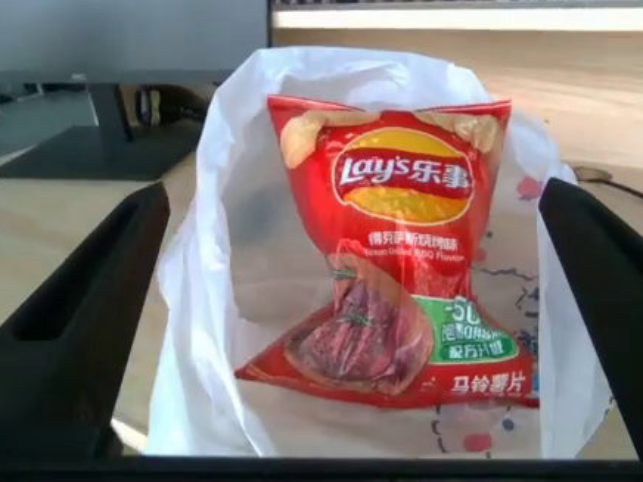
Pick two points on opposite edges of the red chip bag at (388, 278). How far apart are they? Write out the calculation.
Actual size ≈ 16.9 cm
Edges: (385, 405), (393, 111)
Size in the image = sqrt((393 - 385)^2 + (405 - 111)^2) = 294 px
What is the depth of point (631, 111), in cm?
49.0
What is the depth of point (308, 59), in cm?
30.3
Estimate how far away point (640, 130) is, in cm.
49.5
